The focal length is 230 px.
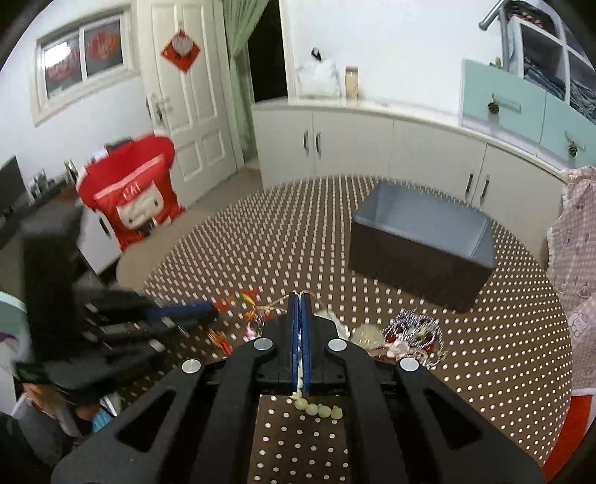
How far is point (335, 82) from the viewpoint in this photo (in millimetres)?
1105

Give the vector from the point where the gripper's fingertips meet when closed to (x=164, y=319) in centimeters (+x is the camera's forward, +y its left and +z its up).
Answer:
(1.4, 9.8, -1.8)

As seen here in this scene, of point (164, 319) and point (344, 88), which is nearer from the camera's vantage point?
point (164, 319)

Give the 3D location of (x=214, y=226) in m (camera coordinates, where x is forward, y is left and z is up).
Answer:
(0.324, 0.119, 0.025)

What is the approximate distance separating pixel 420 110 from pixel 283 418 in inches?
46.94

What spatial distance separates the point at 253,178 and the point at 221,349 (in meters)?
2.06

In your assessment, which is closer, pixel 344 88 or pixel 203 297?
pixel 203 297

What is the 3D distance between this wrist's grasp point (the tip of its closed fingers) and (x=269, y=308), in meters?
0.09

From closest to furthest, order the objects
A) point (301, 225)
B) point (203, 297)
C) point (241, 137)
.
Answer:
point (203, 297) → point (301, 225) → point (241, 137)

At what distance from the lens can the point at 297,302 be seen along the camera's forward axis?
109 mm

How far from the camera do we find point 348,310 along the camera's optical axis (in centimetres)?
20.5

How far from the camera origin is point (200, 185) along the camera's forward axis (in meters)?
1.87

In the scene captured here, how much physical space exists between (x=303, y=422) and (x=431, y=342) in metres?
0.12

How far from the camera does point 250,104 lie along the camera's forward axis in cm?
208.1

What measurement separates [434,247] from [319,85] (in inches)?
52.17

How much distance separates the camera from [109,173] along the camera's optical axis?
65.6cm

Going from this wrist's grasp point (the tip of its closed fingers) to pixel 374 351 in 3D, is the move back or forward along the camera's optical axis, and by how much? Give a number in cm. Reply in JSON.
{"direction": "forward", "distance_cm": 3.5}

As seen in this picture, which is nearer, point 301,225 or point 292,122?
point 301,225

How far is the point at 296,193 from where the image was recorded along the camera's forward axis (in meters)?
0.38

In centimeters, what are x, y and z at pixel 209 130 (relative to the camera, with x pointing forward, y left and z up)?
(176.6, 76.9, 100.1)

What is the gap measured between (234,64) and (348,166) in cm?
174.0

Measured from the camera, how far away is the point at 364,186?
1.245 feet

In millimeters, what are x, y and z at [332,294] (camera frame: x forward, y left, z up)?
(219, -34, -49)

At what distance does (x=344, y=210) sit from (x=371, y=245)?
0.13 meters

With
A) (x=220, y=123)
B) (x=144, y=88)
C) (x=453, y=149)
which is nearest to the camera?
(x=453, y=149)

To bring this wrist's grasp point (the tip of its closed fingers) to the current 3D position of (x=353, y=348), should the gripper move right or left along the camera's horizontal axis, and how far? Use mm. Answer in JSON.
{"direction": "right", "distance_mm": 19}

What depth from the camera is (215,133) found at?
72.69 inches
